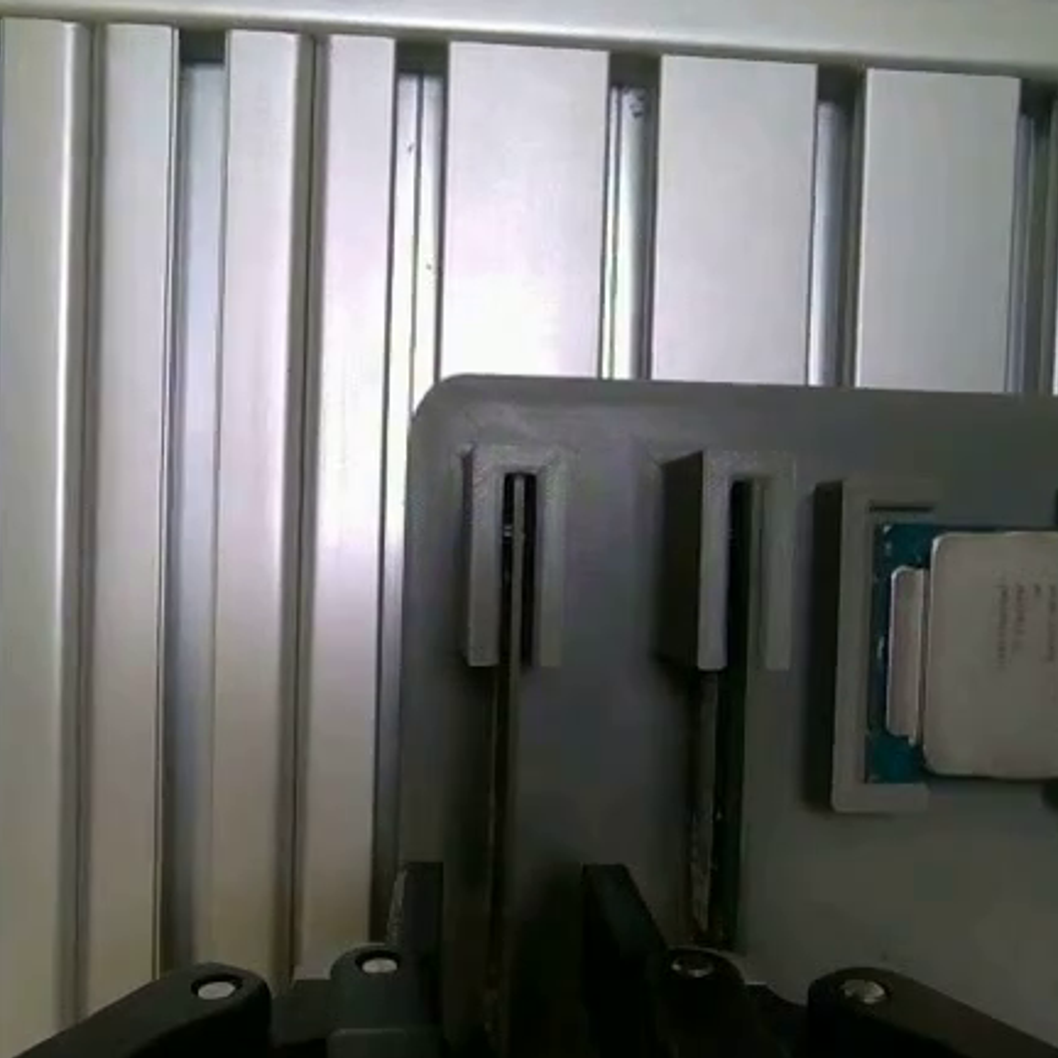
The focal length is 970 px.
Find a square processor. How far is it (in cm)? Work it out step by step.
Pixel: (1017, 637)
Endpoints: (1016, 776), (1018, 529)
Size in the image = √((1018 − 1016)² + (776 − 529)²) = 247 px
Real size ≈ 4.3 cm
Depth = focal length × real size ÷ size in the image = 970 × 4.3 ÷ 247 = 16.9 cm
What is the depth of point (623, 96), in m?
0.18
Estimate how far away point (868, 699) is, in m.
0.17
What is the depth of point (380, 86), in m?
0.18
